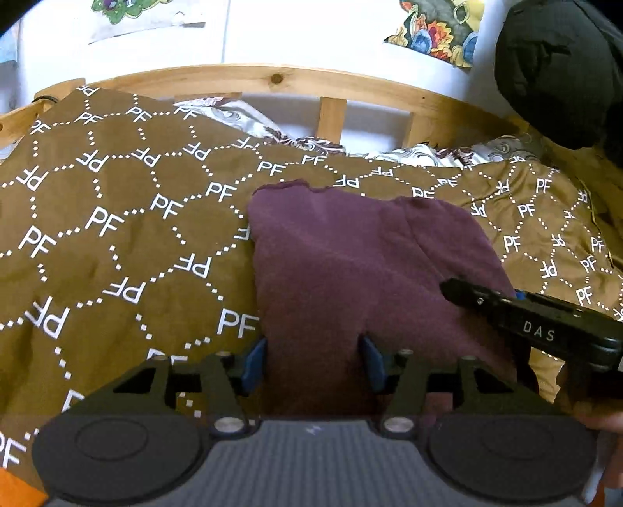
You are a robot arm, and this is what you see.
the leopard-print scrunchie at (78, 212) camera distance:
leopard-print scrunchie not found
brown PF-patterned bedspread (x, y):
(116, 233)
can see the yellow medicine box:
false
